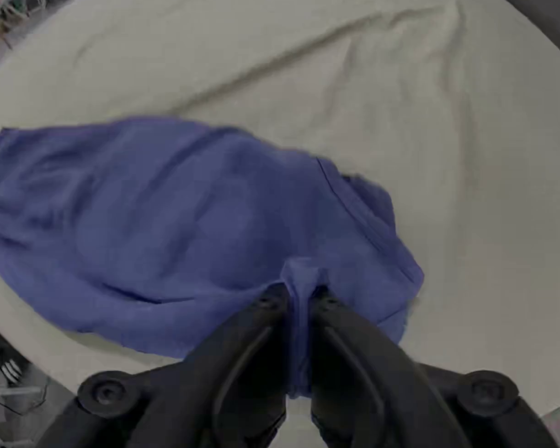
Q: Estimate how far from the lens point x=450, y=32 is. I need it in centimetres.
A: 27.4 centimetres.
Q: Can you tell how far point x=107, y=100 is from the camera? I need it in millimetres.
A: 237 millimetres.
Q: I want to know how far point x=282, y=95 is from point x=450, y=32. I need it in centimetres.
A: 33.0 centimetres.
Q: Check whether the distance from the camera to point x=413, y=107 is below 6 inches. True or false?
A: False.
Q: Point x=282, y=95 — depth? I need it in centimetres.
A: 21.8 centimetres.
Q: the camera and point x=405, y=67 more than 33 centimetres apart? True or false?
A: False.
